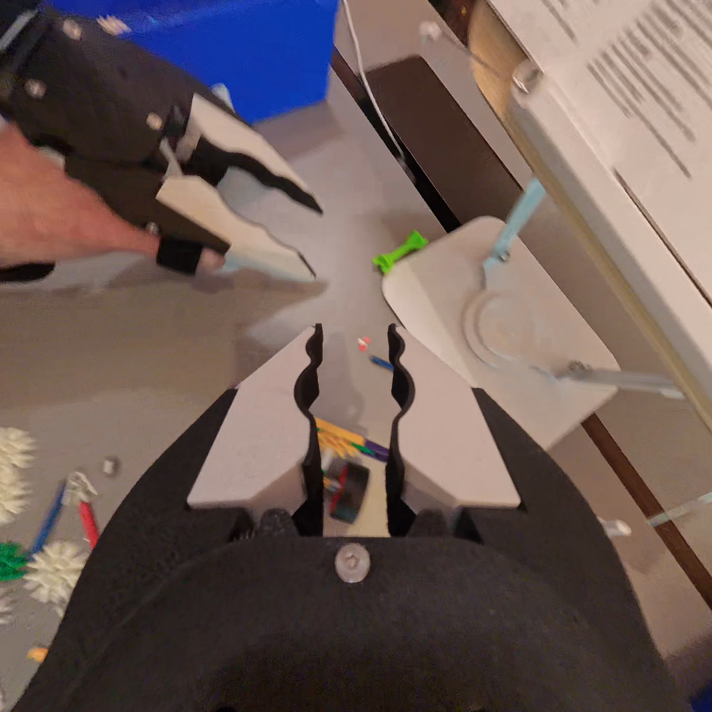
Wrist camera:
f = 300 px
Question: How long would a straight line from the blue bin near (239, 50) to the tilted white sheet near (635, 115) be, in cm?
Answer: About 30.3 cm

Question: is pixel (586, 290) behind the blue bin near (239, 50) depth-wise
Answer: Yes

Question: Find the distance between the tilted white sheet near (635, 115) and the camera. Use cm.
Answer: About 12.7 cm

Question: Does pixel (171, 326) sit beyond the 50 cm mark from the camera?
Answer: No

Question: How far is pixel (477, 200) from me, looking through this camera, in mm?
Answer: About 335 mm

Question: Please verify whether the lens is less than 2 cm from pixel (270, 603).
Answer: No

